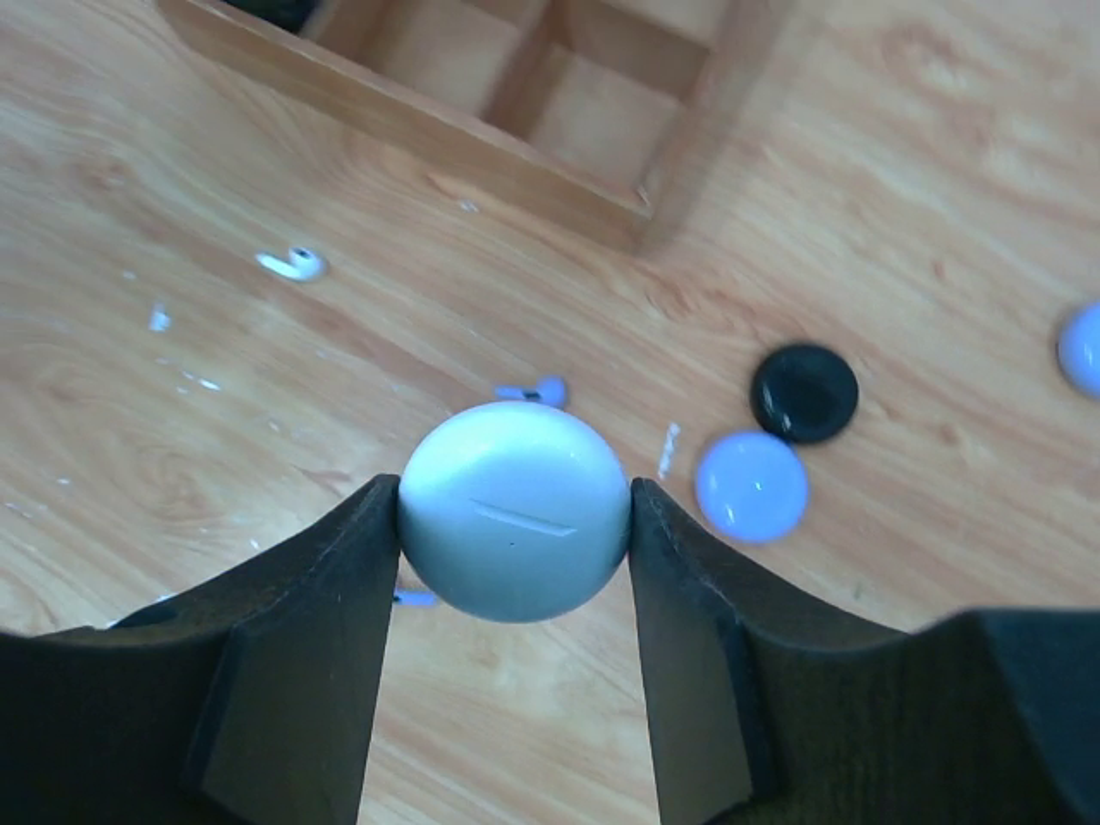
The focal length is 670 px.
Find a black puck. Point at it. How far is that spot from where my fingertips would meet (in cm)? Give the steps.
Where the fingertips would meet: pixel (515, 496), depth ≈ 14.9 cm
Black puck: pixel (805, 392), depth ≈ 30.0 cm
Forward = object depth - fingertip depth = 30.0 - 14.9 = 15.1 cm
Right of the fingertips ≈ 12.4 cm
Down from the fingertips ≈ -2.6 cm
Straight-line distance = √(forward² + right² + down²) = √(15.1² + 12.4² + (-2.6)²) = 19.7 cm
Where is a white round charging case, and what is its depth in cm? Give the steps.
Pixel: (513, 511)
Edge pixels: (399, 511), (628, 511)
Apparent span = 628 - 399 = 229 px
Real span ≈ 4.5 cm
Distance from the camera = focal length · real span / apparent span = 670 · 4.5 / 229 = 13.2 cm
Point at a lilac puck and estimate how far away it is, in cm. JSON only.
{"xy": [751, 485], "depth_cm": 29.2}
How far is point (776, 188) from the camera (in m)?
0.34
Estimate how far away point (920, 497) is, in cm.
31.2
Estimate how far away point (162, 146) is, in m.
0.34
